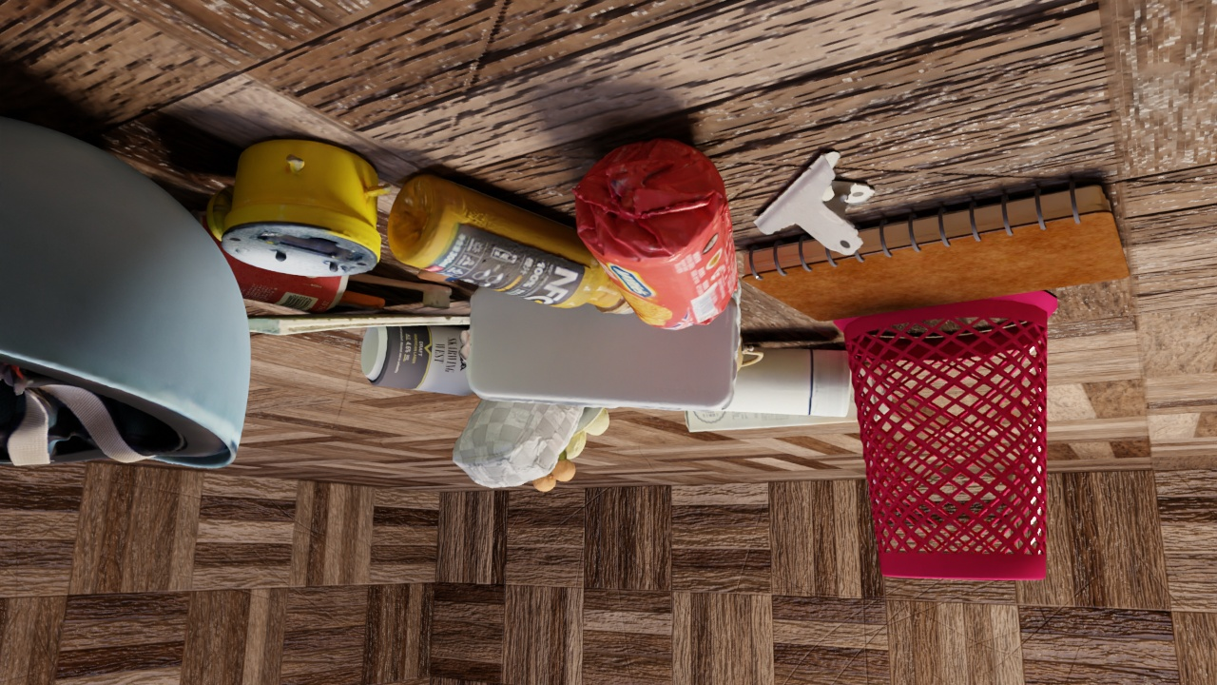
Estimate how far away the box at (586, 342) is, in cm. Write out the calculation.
Endpoints: (469, 343), (736, 357)
True span: about 20.1 cm
Span in pixels = sqrt((736 - 469)^2 + (357 - 343)^2) = 267 px
Focal length: about 870 px
Distance from the camera = focal length * true span / span in pixels = 870 * 20.1 / 267 = 65.5 cm
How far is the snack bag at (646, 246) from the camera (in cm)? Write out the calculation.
Endpoints: (656, 139), (656, 327)
True span: about 10.7 cm
Span in pixels = 327 - 139 = 188 px
Distance from the camera = focal length * true span / span in pixels = 870 * 10.7 / 188 = 49.5 cm
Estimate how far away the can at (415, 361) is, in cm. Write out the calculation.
Endpoints: (360, 361), (465, 361)
True span: about 9.9 cm
Span in pixels = 465 - 360 = 105 px
Distance from the camera = focal length * true span / span in pixels = 870 * 9.9 / 105 = 82.0 cm
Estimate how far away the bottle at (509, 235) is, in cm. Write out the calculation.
Endpoints: (389, 217), (631, 310)
True span: about 16.5 cm
Span in pixels = sqrt((631 - 389)^2 + (310 - 217)^2) = 259 px
Distance from the camera = focal length * true span / span in pixels = 870 * 16.5 / 259 = 55.4 cm
